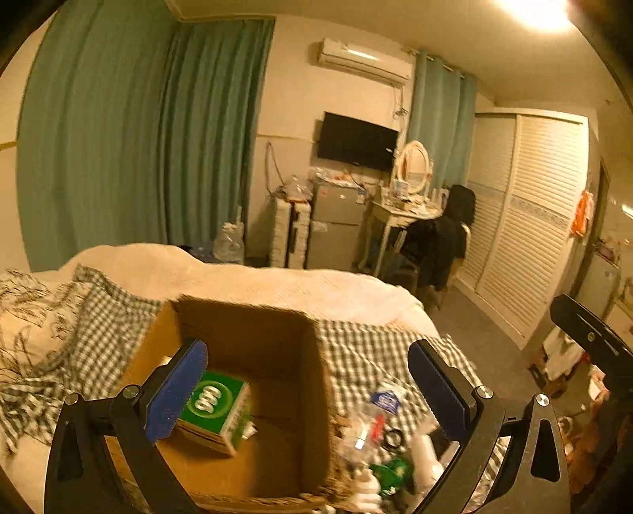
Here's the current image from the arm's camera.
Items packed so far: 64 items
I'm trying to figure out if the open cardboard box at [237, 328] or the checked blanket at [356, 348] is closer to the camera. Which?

Of the open cardboard box at [237, 328] and the checked blanket at [356, 348], the shallower in depth is the open cardboard box.

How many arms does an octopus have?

Eight arms

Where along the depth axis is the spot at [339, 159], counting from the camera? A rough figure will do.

The camera depth at the spot at [339, 159] is 7 ft.

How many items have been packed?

64 items have been packed so far.

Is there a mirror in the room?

Yes, there is an oval mirror on the white table.

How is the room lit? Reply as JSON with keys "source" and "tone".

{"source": "ceiling light", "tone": "warm"}

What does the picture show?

A wide-angle view of a bedroom from behind two black gripper jaws, with an open cardboard box holding a green box and a pile of small items on a bed.

